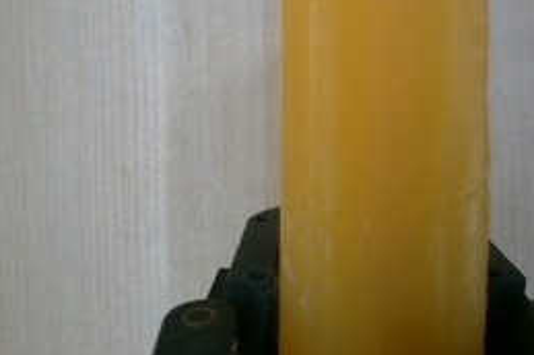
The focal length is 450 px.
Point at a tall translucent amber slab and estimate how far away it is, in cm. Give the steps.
Location: (386, 21)
Edge pixels: (283, 209), (487, 211)
Span in pixels = √((487 - 283)² + (211 - 209)²) = 204 px
Actual span ≈ 3.1 cm
Depth = focal length · actual span / span in pixels = 450 · 3.1 / 204 = 6.8 cm
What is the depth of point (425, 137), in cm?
6.5
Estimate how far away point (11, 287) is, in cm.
13.1
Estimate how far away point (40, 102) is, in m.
0.13
